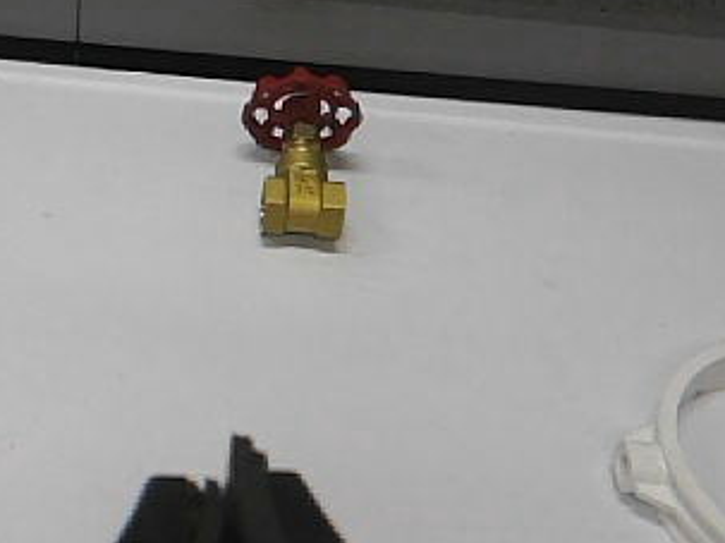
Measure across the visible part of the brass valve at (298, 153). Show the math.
Physical size ~ 7.1 cm
Edge pixels: (292, 233), (306, 71)
Apparent size = sqrt((306 - 292)**2 + (233 - 71)**2) = 163 px
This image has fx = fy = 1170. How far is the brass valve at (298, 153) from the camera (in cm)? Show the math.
Distance from the camera = focal length * physical size / apparent size = 1170 * 7.1 / 163 = 51.0 cm
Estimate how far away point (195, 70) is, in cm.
58.5
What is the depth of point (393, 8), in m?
0.555
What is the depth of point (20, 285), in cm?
46.0
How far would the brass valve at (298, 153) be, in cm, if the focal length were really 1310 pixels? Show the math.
Distance from the camera = focal length * physical size / apparent size = 1310 * 7.1 / 163 = 57.1 cm
